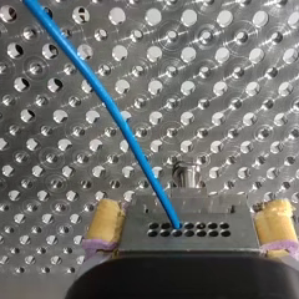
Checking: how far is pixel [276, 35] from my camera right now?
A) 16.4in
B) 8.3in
B) 8.3in

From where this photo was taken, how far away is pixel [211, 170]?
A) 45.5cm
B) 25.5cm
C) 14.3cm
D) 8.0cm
B) 25.5cm

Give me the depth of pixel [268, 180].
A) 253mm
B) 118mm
A) 253mm

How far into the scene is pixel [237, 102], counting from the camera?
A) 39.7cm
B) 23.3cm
B) 23.3cm

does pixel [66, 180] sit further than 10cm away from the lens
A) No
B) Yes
B) Yes

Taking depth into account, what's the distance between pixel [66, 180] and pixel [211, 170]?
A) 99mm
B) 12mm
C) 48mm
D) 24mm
A) 99mm

